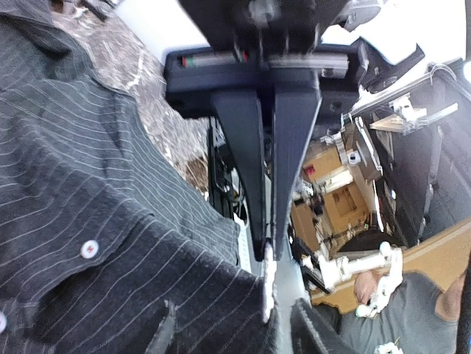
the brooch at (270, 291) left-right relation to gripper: Right
